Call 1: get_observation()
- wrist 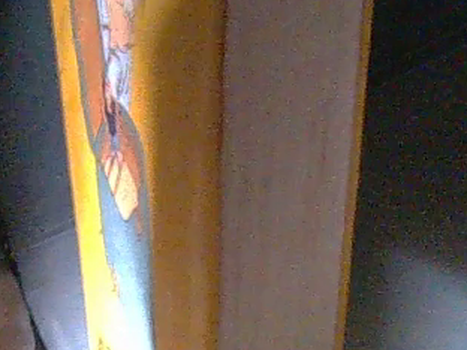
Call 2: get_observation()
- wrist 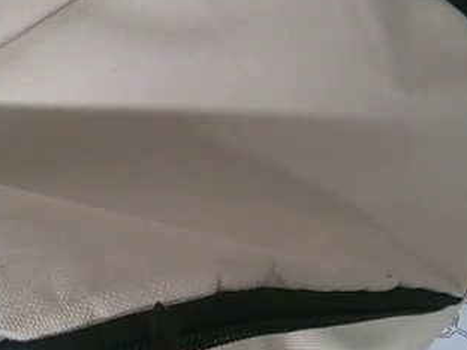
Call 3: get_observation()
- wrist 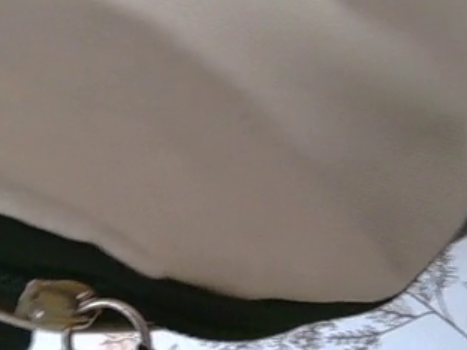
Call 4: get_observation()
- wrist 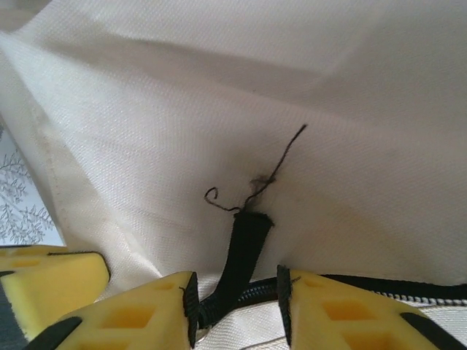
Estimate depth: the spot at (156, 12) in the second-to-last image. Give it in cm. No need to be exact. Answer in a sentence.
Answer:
From the lens, the spot at (156, 12) in the second-to-last image is about 15 centimetres away.
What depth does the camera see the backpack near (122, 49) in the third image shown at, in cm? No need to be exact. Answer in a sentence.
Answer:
The camera is separated from the backpack near (122, 49) in the third image shown by 15 centimetres.
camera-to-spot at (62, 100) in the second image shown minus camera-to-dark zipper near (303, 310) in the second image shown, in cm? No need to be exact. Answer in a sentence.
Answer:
The distance from the camera to the spot at (62, 100) in the second image shown exceeds that to the dark zipper near (303, 310) in the second image shown by 4 centimetres.
